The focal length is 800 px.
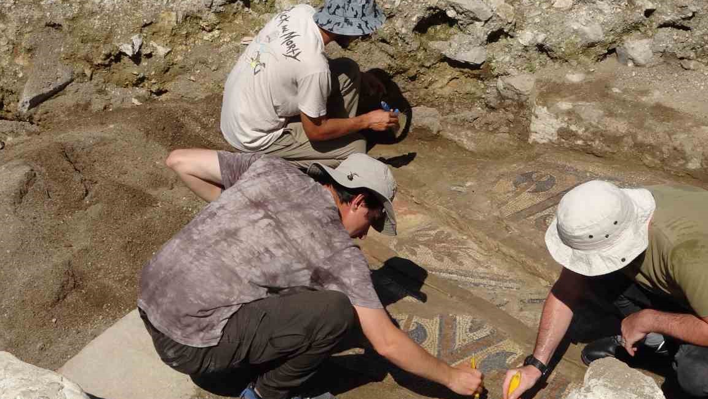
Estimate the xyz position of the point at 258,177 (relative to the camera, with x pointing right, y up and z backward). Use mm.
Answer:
(-341, 81, -2895)

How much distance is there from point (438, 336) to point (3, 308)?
1914 millimetres

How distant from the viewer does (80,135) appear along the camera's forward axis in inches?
192

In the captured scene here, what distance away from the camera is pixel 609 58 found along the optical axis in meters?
4.83

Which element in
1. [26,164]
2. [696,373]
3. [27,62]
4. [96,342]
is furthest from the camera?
[27,62]

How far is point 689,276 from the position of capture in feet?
8.21

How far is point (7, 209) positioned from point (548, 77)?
309cm

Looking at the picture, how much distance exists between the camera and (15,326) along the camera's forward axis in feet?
11.7

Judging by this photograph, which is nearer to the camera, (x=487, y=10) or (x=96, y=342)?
(x=96, y=342)

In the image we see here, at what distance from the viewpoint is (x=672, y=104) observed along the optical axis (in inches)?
175

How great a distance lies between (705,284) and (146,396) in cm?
210

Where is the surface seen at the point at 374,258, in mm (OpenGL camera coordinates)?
(105, -295, -4008)

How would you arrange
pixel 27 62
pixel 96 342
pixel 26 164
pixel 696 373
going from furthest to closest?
pixel 27 62 > pixel 26 164 > pixel 96 342 > pixel 696 373

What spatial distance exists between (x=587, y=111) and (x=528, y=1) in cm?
82

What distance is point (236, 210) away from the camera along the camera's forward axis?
2793 mm

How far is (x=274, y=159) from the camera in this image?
302 cm

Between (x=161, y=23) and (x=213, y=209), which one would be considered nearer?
(x=213, y=209)

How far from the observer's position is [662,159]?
425cm

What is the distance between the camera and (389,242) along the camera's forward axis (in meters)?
4.15

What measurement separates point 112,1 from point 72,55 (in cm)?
44

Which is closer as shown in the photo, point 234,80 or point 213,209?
point 213,209

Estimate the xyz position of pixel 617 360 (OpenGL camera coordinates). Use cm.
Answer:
(93, -56, -279)

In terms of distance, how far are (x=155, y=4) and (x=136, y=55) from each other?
361 mm
